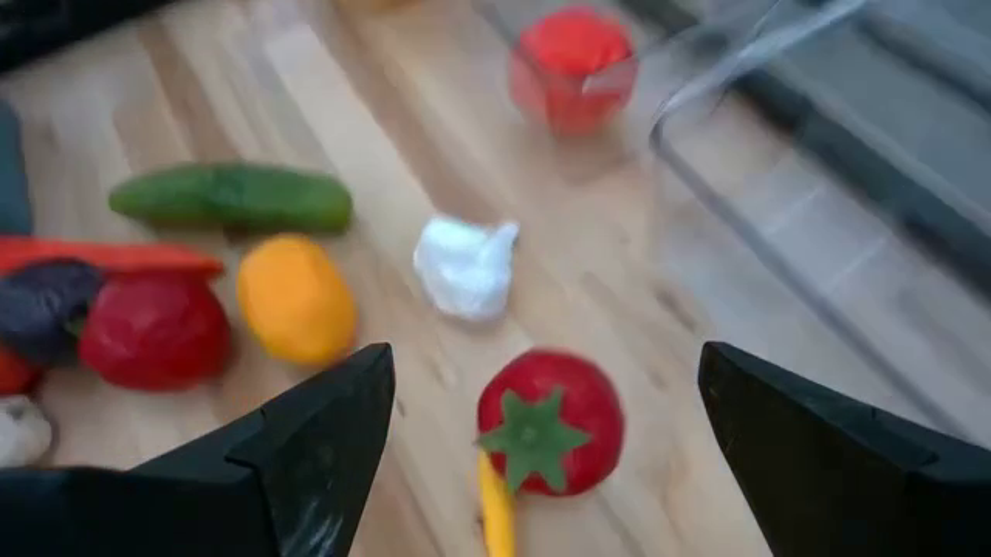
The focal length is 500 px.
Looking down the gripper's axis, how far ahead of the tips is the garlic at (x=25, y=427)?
About 125 mm

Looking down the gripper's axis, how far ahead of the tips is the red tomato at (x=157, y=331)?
About 129 mm

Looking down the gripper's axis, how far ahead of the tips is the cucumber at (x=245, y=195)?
About 217 mm

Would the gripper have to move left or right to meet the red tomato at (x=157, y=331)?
Left

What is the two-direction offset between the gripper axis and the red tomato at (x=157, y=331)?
184 mm left, then 56 mm down

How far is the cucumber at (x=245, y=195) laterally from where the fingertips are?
172 mm left

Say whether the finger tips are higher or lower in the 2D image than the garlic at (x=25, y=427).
Higher

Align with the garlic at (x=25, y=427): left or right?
Left

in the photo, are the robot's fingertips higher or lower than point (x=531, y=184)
Lower

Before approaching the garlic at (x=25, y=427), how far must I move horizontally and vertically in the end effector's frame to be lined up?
265 mm left, then 111 mm down

